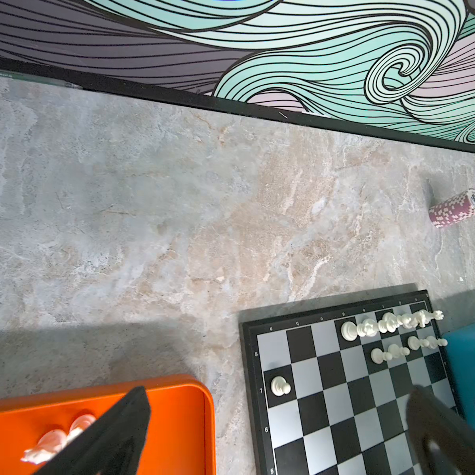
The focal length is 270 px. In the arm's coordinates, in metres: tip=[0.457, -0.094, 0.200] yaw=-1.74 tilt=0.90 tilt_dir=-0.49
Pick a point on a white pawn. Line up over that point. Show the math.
White pawn: at (281, 388)
Where the gripper would land: (202, 371)
Offset right in the image ≈ 0.074 m
Offset up in the image ≈ -0.015 m
Image right, in the arm's axes = (cos(yaw), sin(yaw)) = (cos(-1.74), sin(-1.74)) = (-0.168, -0.986)
Image up, in the arm's axes = (-sin(yaw), cos(yaw)) = (0.986, -0.168)
Move = offset right × image right + offset up × image up = 0.074 × (-0.168, -0.986) + (-0.015) × (0.986, -0.168) = (-0.027, -0.070) m
New position = tip + move = (0.457, -0.094) + (-0.027, -0.070) = (0.430, -0.164) m
Length of the move = √((-0.027)² + (-0.070)²) = 0.075 m
Lined up before moving (within 0.02 m)? 0.075 ≥ 0.02, so no
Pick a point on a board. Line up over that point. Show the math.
Board: at (331, 428)
Where the gripper would land: (202, 371)
Offset right in the image ≈ 0.133 m
Offset up in the image ≈ -0.052 m
Image right, in the arm's axes = (cos(yaw), sin(yaw)) = (cos(-1.74), sin(-1.74)) = (-0.168, -0.986)
Image up, in the arm's axes = (-sin(yaw), cos(yaw)) = (0.986, -0.168)
Move = offset right × image right + offset up × image up = 0.133 × (-0.168, -0.986) + (-0.052) × (0.986, -0.168) = (-0.074, -0.122) m
New position = tip + move = (0.457, -0.094) + (-0.074, -0.122) = (0.383, -0.216) m
Length of the move = √((-0.074)² + (-0.122)²) = 0.143 m
Lined up before moving (within 0.02 m)? 0.143 ≥ 0.02, so no
